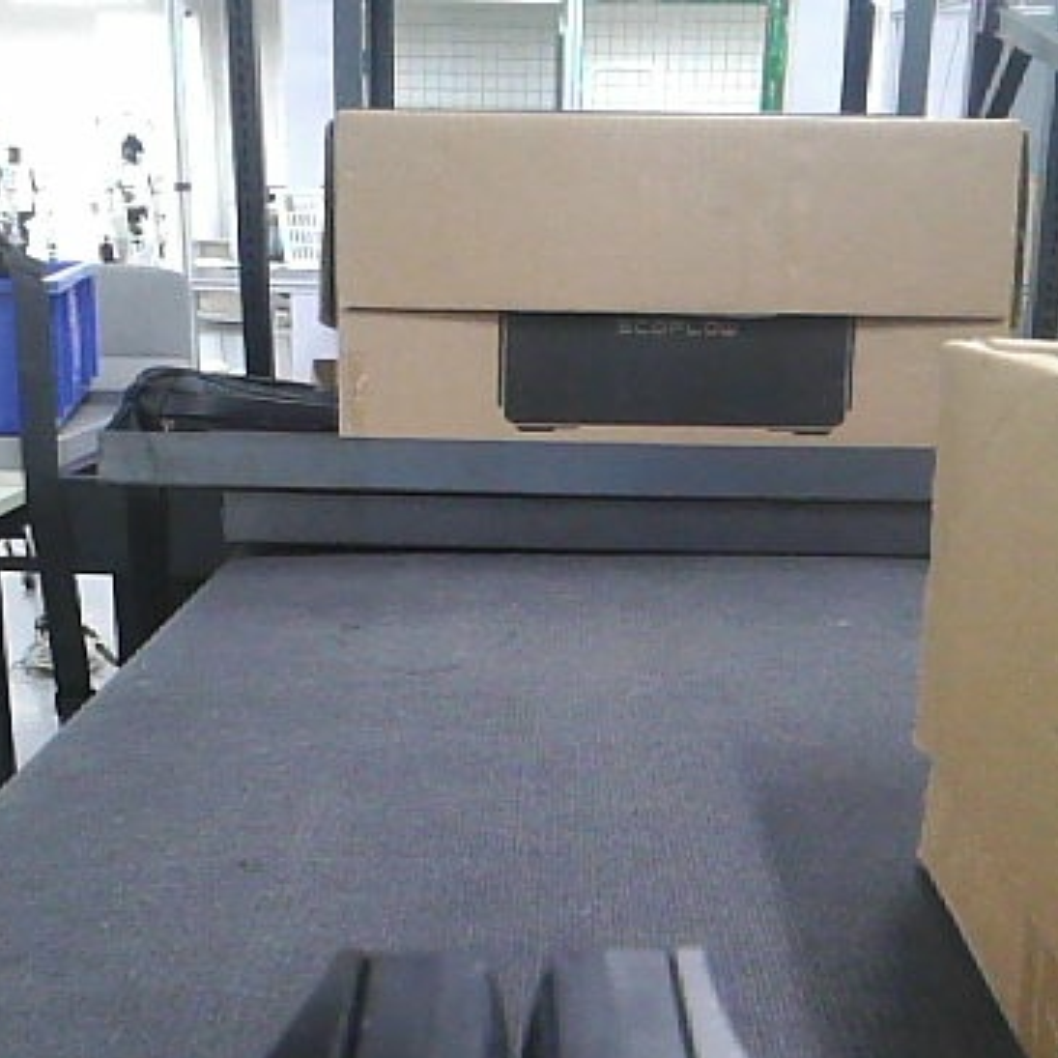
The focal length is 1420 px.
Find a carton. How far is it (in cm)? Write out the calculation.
Location: (552, 273)
Edges: (338, 273), (1016, 284)
Apparent size = sqrt((1016 - 338)^2 + (284 - 273)^2) = 678 px
Real size ≈ 46.7 cm
Distance = focal length * real size / apparent size = 1420 * 46.7 / 678 = 97.8 cm
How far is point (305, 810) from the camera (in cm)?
59.5
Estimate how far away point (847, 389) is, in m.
0.994
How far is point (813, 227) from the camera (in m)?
0.968
